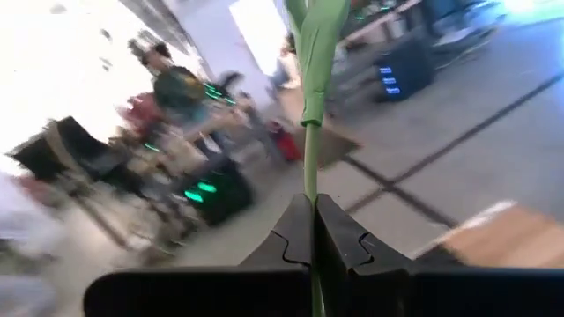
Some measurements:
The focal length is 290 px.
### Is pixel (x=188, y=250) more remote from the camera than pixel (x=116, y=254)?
No.

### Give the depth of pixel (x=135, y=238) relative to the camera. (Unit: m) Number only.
3.20

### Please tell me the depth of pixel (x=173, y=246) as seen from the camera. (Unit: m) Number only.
2.85

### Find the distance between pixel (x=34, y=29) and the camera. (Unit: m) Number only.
2.82

